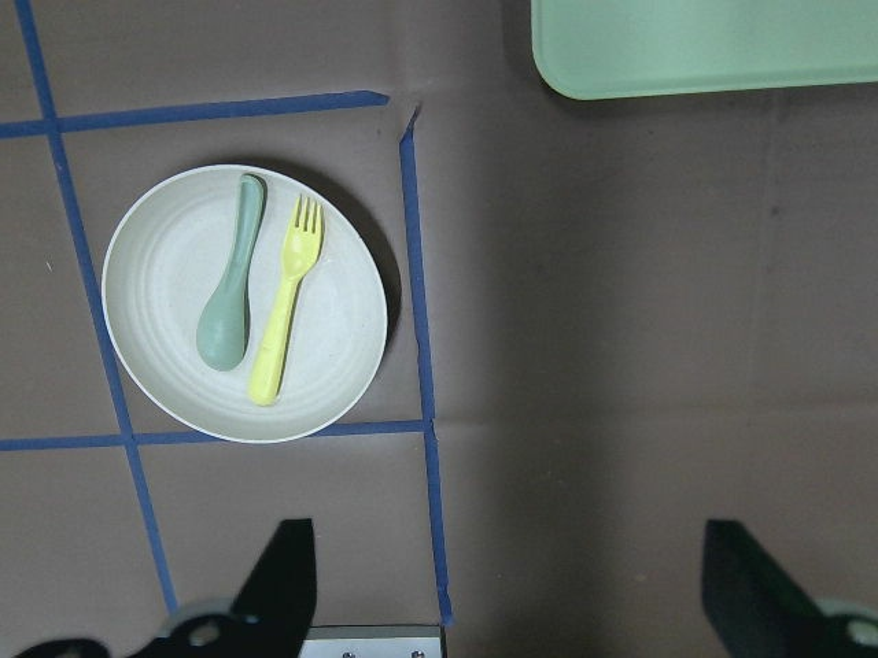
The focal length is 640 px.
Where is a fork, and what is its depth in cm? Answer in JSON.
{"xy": [303, 240], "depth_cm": 44.5}
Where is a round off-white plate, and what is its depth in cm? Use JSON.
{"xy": [169, 250], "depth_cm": 45.9}
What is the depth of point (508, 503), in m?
0.518
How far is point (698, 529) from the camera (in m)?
0.518
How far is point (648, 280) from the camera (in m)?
0.454
